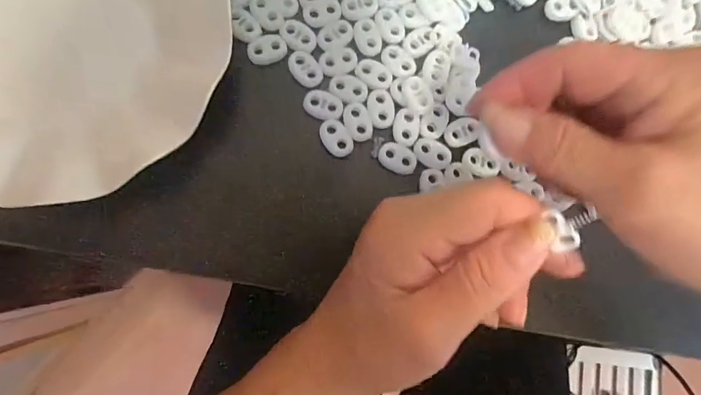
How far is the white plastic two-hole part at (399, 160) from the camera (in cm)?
23.5
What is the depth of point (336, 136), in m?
0.23
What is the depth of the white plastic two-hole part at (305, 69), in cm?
23.6
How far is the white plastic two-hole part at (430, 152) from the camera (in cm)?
23.7
